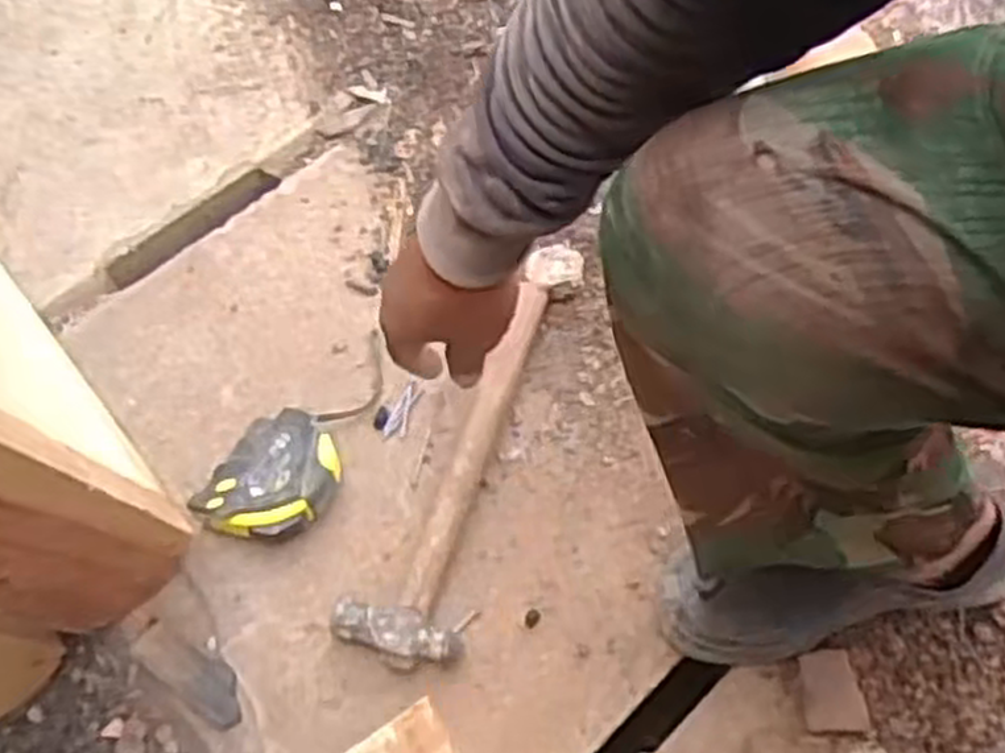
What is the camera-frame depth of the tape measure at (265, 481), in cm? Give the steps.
Opposite edges: (315, 416), (218, 534)
Actual size parallel to the image plane ≈ 12.4 cm
Apparent size = √((315 − 218)² + (534 − 416)²) = 153 px
Focal length ≈ 1020 px
Depth = focal length × actual size ÷ apparent size = 1020 × 12.4 ÷ 153 = 82.7 cm
